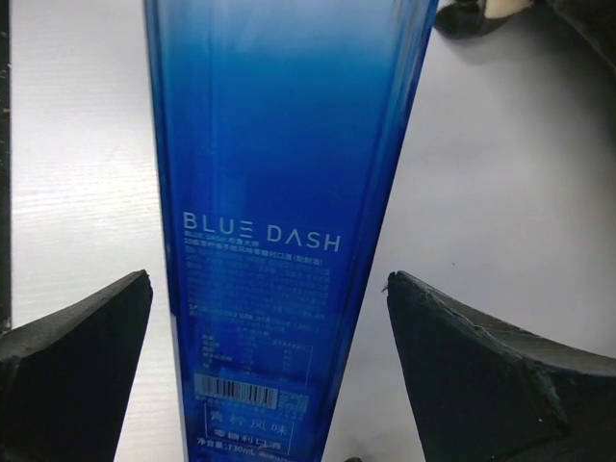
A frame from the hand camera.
I want to know how far the spot at (577, 263) is from the camera. Report lengths in centimetres. Tell me briefly.
Answer: Around 35.3 centimeters.
I want to know how far the spot at (362, 332) is from the camera. Report lengths in centimetres. Tell me briefly.
Answer: Around 31.3 centimeters.
I want to know how far the spot at (154, 205) is from the camera. Report lengths in centimetres. Tell me briefly.
Answer: Around 30.1 centimeters.
I want to know how far the spot at (133, 159) is from the camera. Report lengths in centimetres. Tell me briefly.
Answer: Around 30.5 centimeters.
I want to know how far the spot at (123, 394) is from the camera. Report lengths in centimetres. Tell me briefly.
Answer: Around 11.8 centimeters.
I want to know how far the spot at (23, 120) is from the camera. Report lengths in centimetres. Tell me briefly.
Answer: Around 29.6 centimeters.
